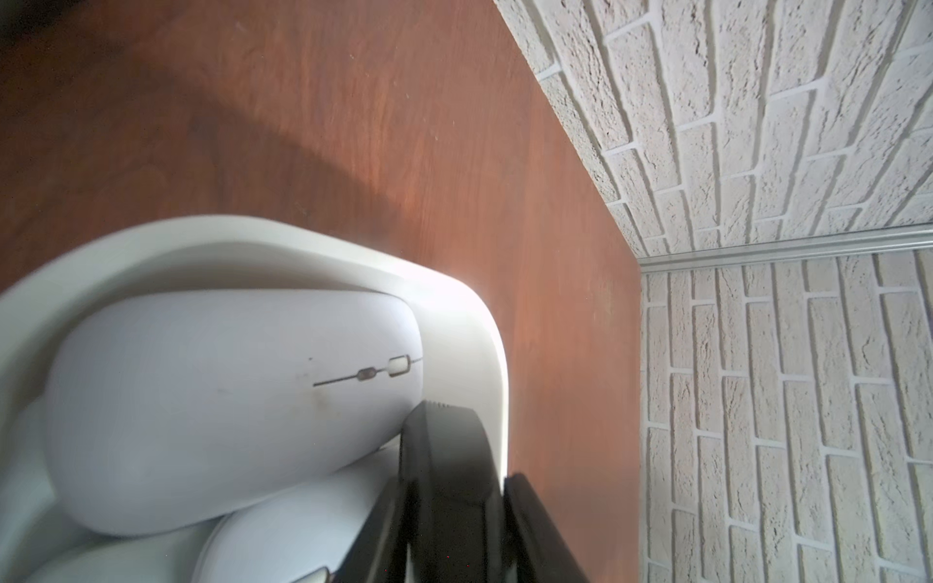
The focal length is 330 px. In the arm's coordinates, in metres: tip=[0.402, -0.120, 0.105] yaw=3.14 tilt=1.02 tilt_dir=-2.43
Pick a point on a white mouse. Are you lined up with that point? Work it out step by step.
White mouse: at (218, 395)
Going straight down, the gripper lands at: (375, 456)
Offset right in the picture ≈ -0.051 m
Offset up in the picture ≈ 0.026 m
Picture right, in the arm's axes = (cos(yaw), sin(yaw)) = (cos(3.14), sin(3.14)) = (-1.000, 0.002)
Picture up, in the arm's axes = (-sin(yaw), cos(yaw)) = (-0.002, -1.000)
Move = offset right × picture right + offset up × picture up = -0.051 × (-1.000, 0.002) + 0.026 × (-0.002, -1.000) = (0.051, -0.026) m
Target = tip + move = (0.402, -0.120) + (0.051, -0.026) = (0.453, -0.146) m
Distance to move = √(0.051² + (-0.026)²) = 0.057 m
Lined up (within 0.02 m)? 0.057 ≥ 0.02, so no
